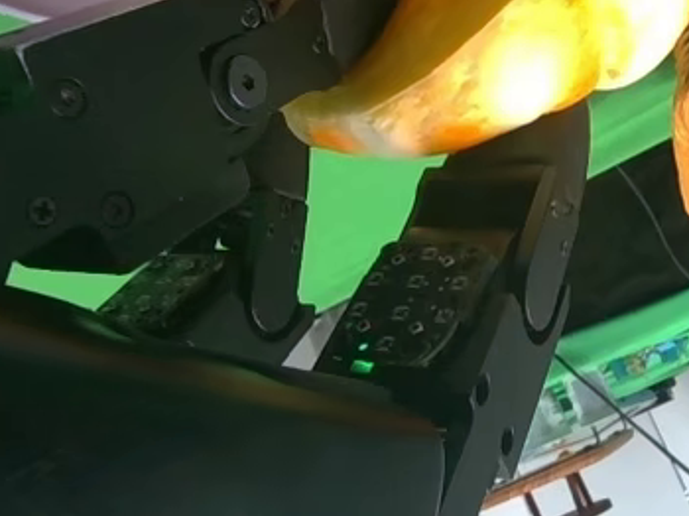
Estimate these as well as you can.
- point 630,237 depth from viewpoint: 822 millimeters.
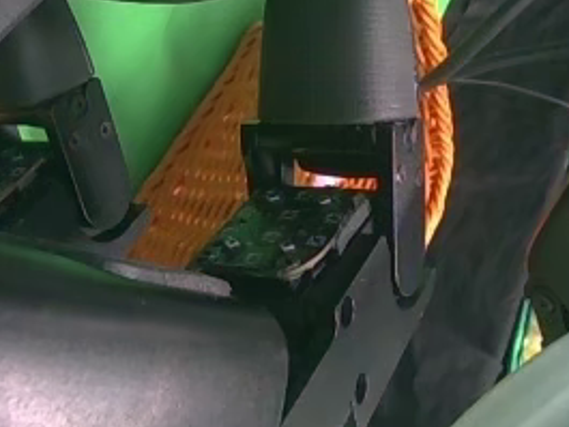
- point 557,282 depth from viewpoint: 274 millimeters.
